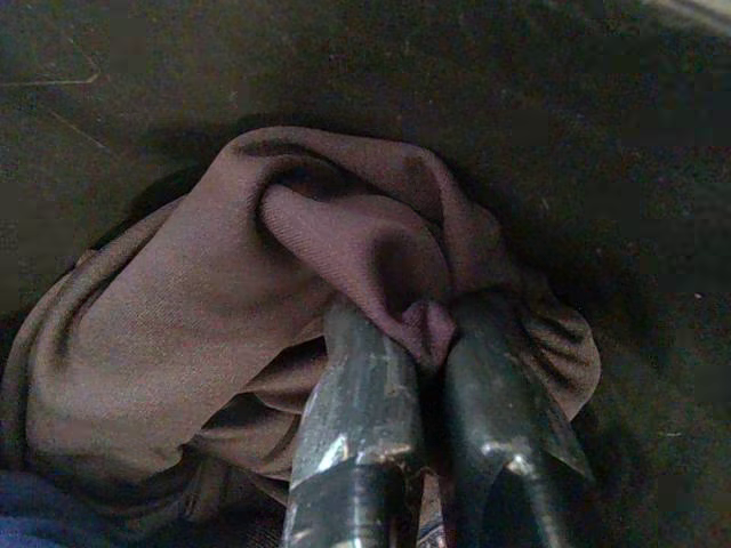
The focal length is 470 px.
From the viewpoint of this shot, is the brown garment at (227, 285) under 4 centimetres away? No.
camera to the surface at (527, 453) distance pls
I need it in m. 0.056
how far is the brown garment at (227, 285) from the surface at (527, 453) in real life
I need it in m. 0.058
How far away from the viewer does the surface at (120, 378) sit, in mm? 100
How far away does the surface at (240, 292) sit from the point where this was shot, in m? 0.088
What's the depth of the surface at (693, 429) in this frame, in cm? 10.4
